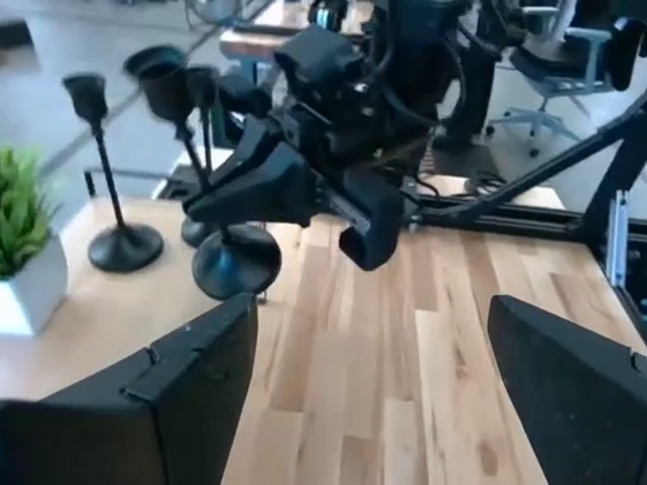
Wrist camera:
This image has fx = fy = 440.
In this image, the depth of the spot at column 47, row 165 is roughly 2.57 meters.
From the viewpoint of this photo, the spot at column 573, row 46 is 3.06 meters away.
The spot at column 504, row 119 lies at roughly 3.44 meters from the camera.
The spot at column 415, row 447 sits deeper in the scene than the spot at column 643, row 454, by 0.40 meters.
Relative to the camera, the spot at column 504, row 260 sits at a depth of 0.72 meters.
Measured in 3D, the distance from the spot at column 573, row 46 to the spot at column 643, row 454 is 3.75 meters.
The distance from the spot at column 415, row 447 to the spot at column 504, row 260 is 0.38 meters.
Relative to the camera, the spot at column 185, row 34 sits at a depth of 4.78 meters.
